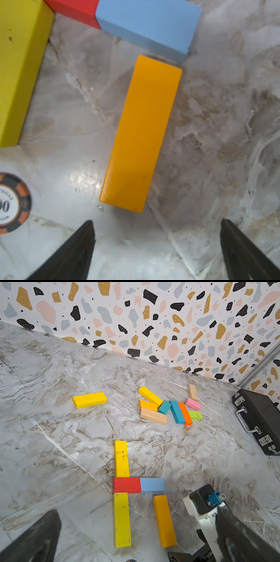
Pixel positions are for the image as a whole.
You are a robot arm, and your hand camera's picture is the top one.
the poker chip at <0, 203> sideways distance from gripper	left by 4.4 in
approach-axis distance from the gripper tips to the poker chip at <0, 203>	0.6 in
